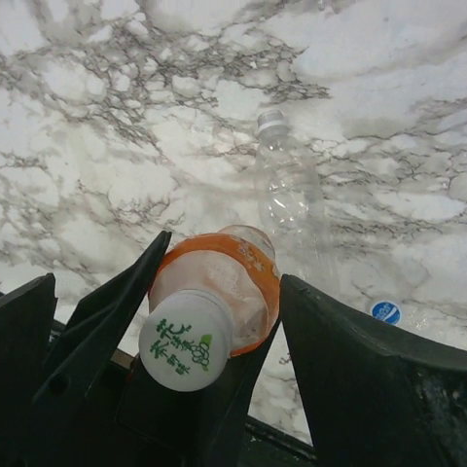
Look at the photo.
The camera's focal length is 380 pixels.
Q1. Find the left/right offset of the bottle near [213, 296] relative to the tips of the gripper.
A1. Roughly 1.7 cm to the right for the bottle near [213, 296].

